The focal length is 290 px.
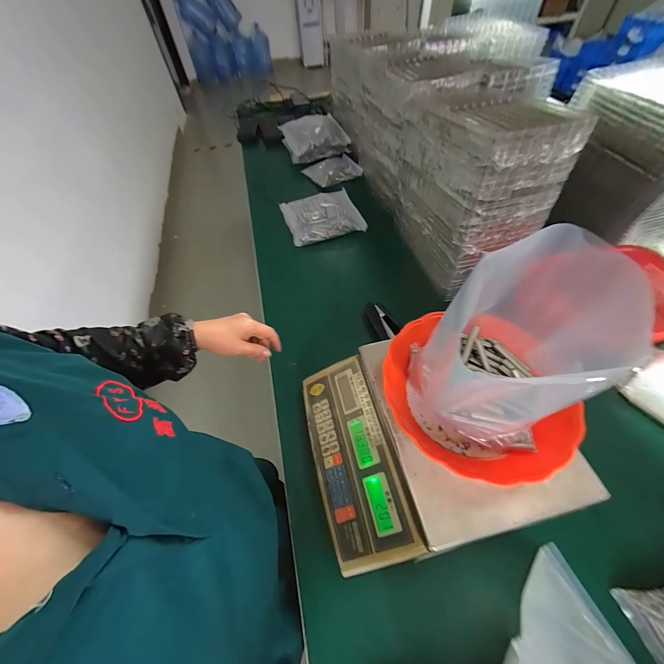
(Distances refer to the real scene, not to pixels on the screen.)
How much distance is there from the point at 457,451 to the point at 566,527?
22.1 centimetres

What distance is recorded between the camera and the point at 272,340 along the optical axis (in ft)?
1.475

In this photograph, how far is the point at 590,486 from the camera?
1.038ft

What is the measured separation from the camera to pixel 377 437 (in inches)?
14.79

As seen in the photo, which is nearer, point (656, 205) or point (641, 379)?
point (641, 379)

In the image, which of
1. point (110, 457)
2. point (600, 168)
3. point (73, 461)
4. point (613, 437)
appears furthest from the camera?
point (600, 168)

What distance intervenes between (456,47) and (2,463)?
121.8 cm

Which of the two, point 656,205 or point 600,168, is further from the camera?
point 600,168

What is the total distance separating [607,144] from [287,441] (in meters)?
0.845

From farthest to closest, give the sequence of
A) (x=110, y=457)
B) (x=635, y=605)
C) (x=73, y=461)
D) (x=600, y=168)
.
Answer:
(x=600, y=168), (x=635, y=605), (x=110, y=457), (x=73, y=461)

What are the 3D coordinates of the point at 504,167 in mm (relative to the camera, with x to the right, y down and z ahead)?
(253, -240, 423)

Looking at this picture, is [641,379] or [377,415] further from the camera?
[641,379]

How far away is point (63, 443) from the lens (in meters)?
0.154

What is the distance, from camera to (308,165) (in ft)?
3.238

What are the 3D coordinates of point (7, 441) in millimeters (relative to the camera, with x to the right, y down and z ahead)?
(-150, 51, 134)

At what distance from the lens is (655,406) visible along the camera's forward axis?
0.458 metres

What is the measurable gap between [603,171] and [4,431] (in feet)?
3.111

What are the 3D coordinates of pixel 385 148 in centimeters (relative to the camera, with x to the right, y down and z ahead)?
(13.7, -46.9, 73.8)

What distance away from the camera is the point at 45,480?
5.33 inches

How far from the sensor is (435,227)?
1.888 ft

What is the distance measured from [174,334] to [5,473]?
255 mm

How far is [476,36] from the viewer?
2.870ft

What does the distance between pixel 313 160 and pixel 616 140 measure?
2.640 feet
